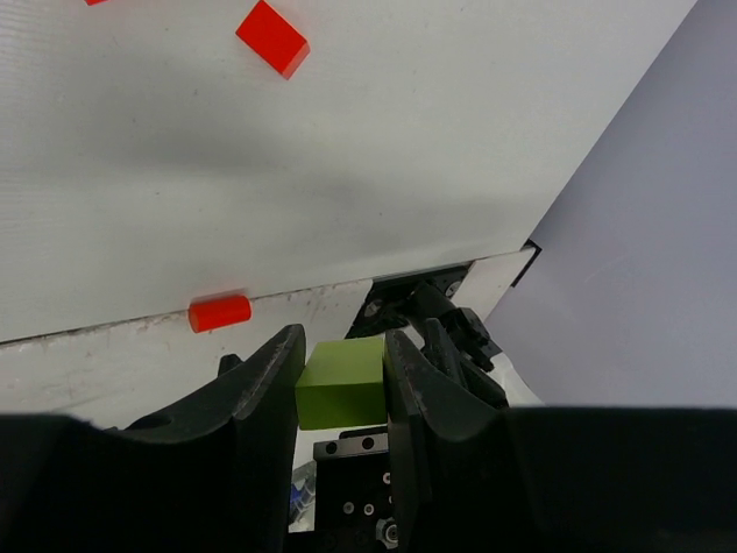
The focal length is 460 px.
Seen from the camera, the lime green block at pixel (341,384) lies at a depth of 12.3 cm.
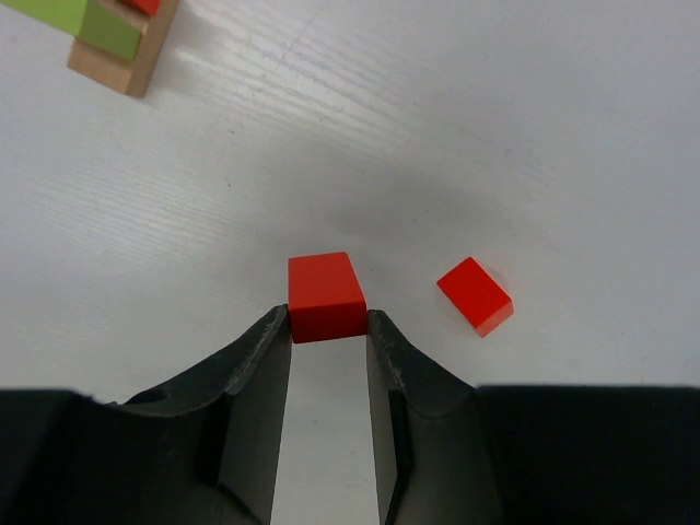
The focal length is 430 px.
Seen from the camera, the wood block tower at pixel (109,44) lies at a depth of 15.4 cm.
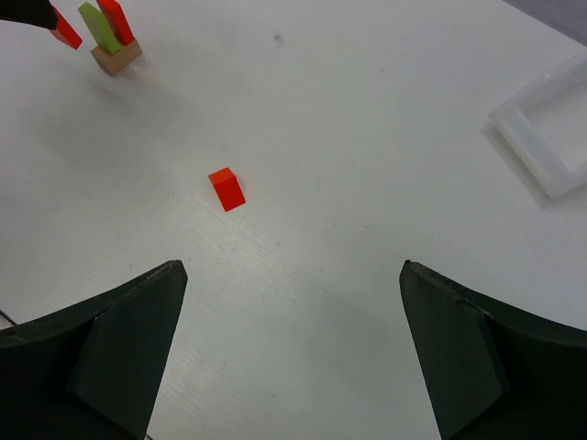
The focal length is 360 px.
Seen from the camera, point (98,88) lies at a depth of 43.0 cm.
